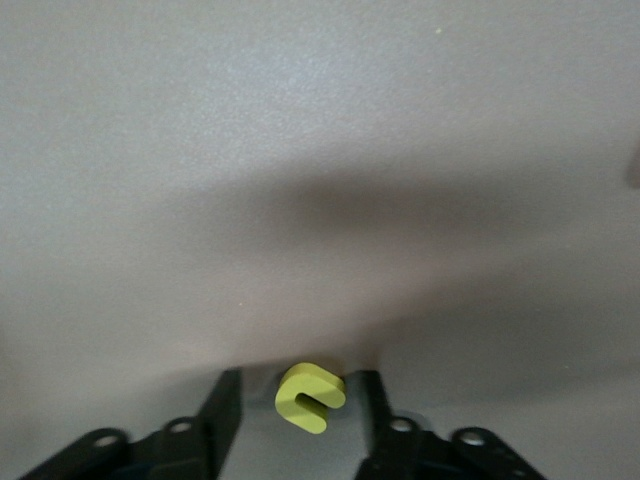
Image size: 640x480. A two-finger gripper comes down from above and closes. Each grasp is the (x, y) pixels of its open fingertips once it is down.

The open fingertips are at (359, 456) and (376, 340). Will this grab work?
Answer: No

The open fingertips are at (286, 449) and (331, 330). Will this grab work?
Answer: Yes

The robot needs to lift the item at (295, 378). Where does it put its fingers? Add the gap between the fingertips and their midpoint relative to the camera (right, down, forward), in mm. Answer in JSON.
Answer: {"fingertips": [[281, 461], [338, 315]], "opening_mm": 71, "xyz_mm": [-6, 59, 153]}

